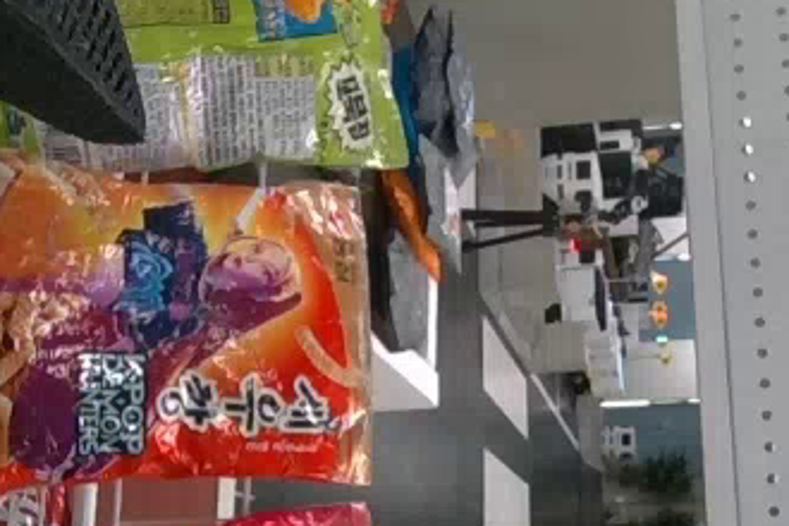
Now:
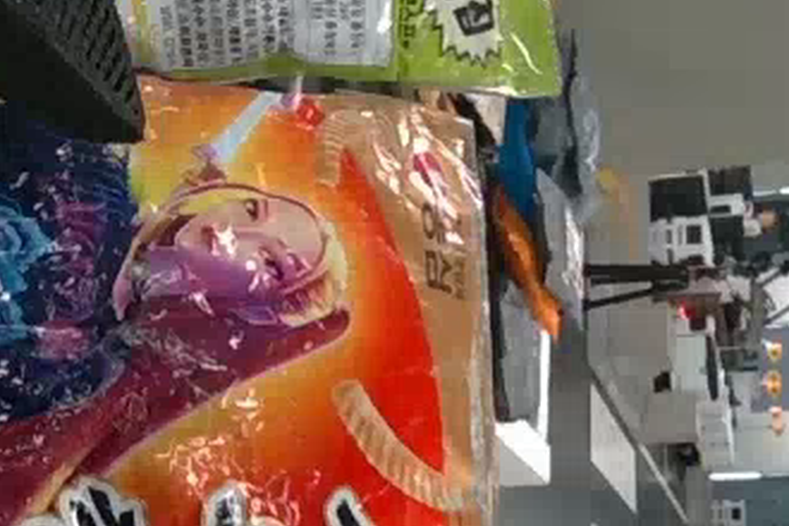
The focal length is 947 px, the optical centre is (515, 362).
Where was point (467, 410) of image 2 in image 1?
[357, 340]
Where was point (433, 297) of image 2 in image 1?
[340, 285]
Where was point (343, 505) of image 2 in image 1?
[301, 382]
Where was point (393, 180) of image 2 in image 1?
[319, 227]
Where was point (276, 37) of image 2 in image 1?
[256, 149]
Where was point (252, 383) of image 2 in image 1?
[260, 328]
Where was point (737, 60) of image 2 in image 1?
[601, 31]
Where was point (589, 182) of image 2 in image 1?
[466, 143]
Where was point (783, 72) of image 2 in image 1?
[641, 42]
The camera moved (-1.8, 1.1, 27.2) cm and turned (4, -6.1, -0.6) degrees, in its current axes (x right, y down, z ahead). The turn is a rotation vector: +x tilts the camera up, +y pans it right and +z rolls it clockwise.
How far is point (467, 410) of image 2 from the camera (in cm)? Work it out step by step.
In image 1: (357, 340)
Lens distortion: small
Corrected for the turn = (357, 340) rotated by (-4, 6.1, 0.6) degrees = (459, 405)
Disparity in x = 459 - 467 = -8 px, too small to triangulate
Depth ≈ 24.0 cm
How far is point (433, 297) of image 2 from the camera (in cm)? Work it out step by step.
In image 1: (340, 285)
Lens distortion: small
Corrected for the turn = (340, 285) rotated by (-4, 6.1, 0.6) degrees = (444, 351)
Disparity in y = 351 - 297 = 54 px
Pixels from centre = 351 - 362 = -11 px
Depth = (focal length * move down - pixels from centre * move ahead) / disparity = (947 * 1.1 - (-11) * 27.2) / 54 = (1041.7 - (-299.2)) / 54 = 1340.9 / 54 = 24.8 cm
